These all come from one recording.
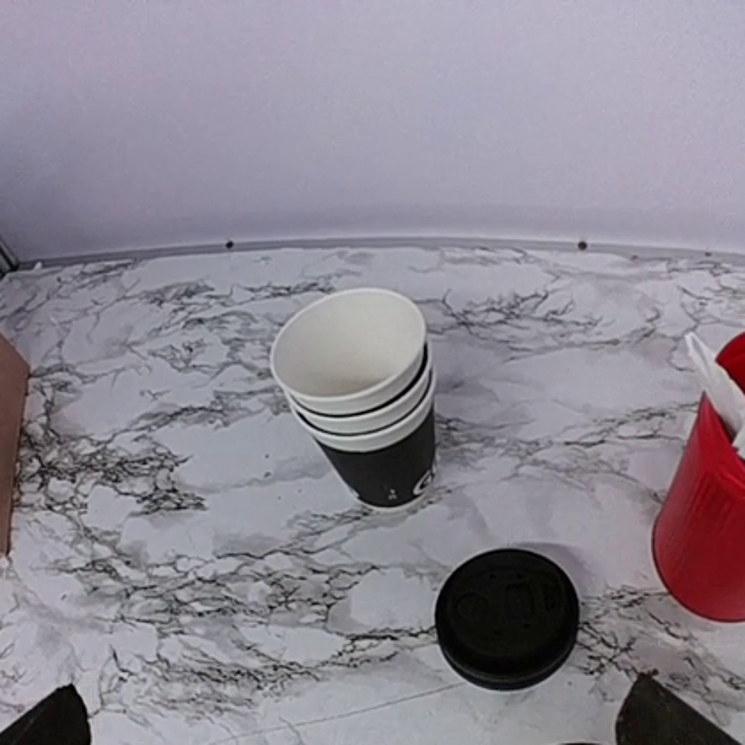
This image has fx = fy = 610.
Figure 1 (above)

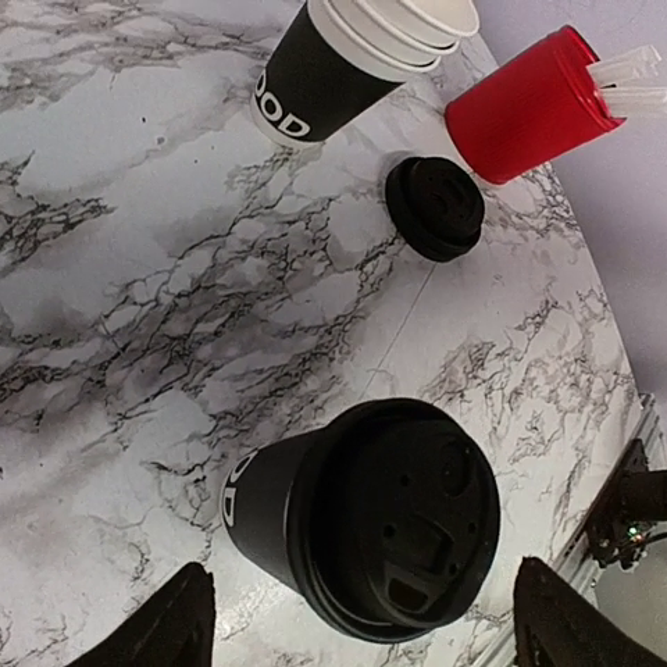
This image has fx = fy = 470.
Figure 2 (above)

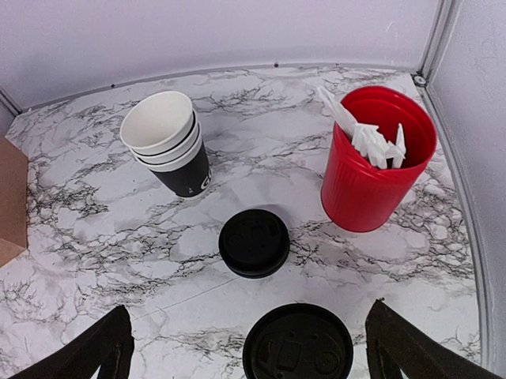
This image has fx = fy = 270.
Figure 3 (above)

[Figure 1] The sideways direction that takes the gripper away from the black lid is left.
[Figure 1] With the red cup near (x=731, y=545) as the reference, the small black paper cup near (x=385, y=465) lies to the left in the picture.
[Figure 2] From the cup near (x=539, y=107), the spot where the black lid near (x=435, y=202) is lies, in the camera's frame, 4 inches left, 4 inches down and 1 inch back.
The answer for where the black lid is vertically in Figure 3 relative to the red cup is down.
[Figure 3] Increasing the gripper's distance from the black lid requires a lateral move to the left.
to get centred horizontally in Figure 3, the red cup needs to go left.
